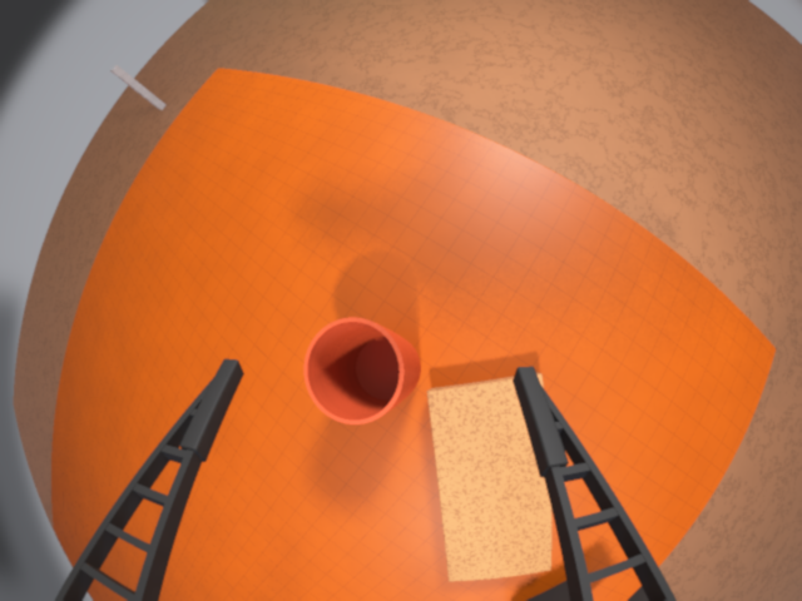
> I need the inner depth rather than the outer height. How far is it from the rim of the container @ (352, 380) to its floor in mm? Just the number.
79
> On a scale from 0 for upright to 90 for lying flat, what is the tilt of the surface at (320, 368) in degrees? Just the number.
2
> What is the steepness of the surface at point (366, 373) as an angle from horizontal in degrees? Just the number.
0
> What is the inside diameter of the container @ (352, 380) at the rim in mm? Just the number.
62
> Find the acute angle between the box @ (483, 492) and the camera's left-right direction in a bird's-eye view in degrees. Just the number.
83
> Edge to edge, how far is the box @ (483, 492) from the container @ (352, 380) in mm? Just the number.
10
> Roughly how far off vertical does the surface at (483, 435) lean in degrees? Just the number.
90
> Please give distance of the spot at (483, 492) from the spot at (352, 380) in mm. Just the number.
141
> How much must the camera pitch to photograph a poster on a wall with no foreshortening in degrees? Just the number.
73
